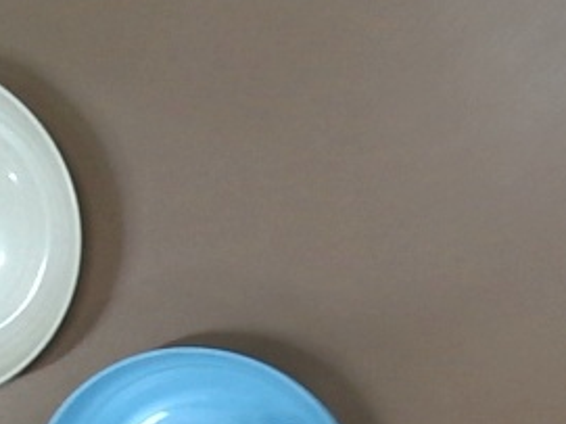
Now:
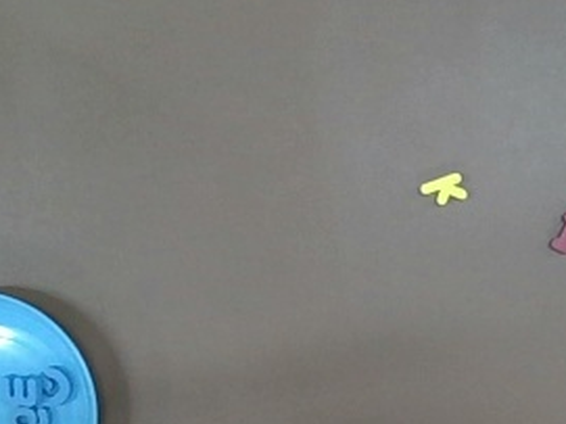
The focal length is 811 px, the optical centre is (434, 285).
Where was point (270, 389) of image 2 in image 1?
out of view
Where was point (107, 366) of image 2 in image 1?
[353, 410]
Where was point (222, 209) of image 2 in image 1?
[460, 159]
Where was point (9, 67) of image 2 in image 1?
[123, 36]
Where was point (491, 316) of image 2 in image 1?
out of view
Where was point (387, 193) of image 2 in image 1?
out of view
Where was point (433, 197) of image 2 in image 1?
out of view
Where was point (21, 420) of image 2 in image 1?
out of view
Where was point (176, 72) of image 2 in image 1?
out of view
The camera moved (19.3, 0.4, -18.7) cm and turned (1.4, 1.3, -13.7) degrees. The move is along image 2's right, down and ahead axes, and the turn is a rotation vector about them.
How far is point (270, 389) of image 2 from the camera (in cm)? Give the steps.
Match in image 1: out of view, so can't triangulate
Estimated depth ≈ 67.2 cm
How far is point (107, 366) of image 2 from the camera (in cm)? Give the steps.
Match in image 1: (353, 410)
Lens distortion: small
Corrected for the turn = (353, 410) rotated by (-1.4, -1.3, 13.7) degrees = (304, 405)
Shift in x = 304 - 107 = 197 px
Pixels from centre = 304 - 434 = -130 px
Depth = (focal length * move right - pixels from centre * move ahead) / shift = (811 * 19.3 - (-130) * (-18.7)) / 197 = (15652.3 - 2431) / 197 = 13221.3 / 197 = 67.1 cm
